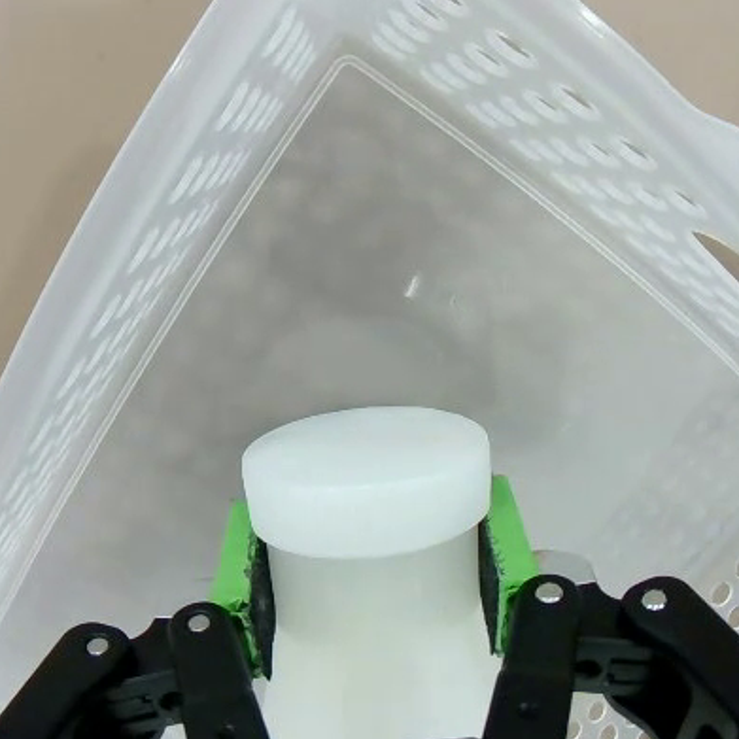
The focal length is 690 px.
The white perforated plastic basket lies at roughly 15.4cm from the camera.
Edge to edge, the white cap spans 4.7cm.
